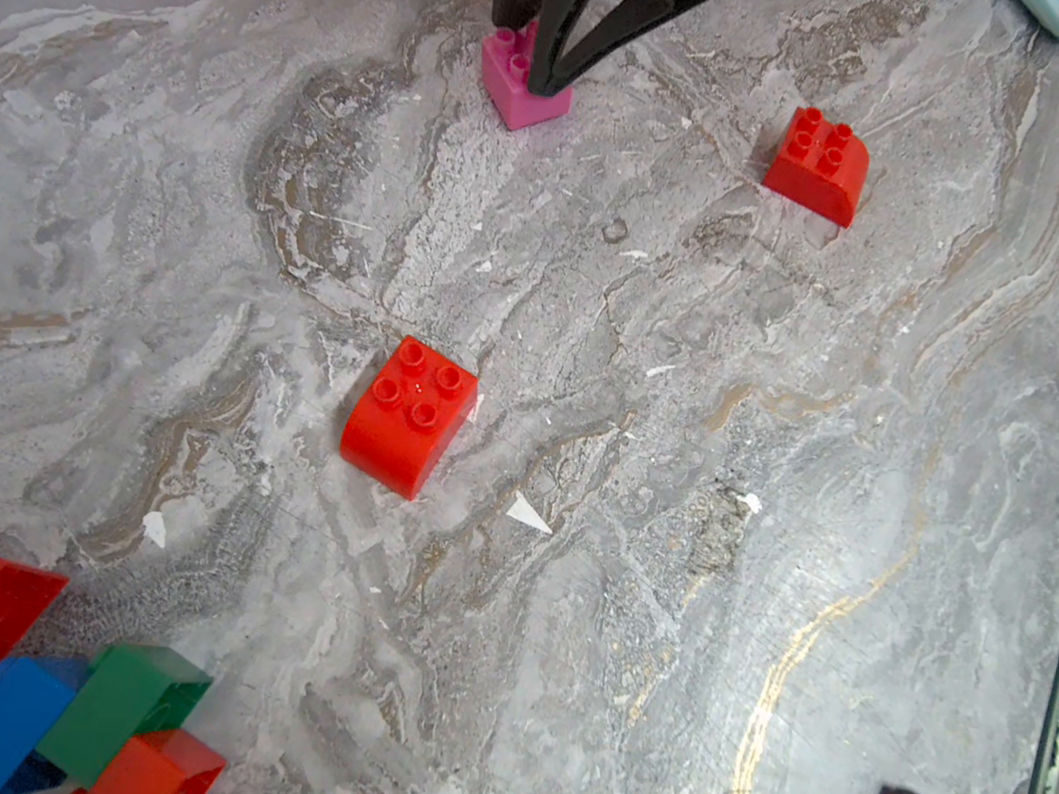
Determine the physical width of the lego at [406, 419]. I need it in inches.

1.3

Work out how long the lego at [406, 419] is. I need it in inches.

1.9

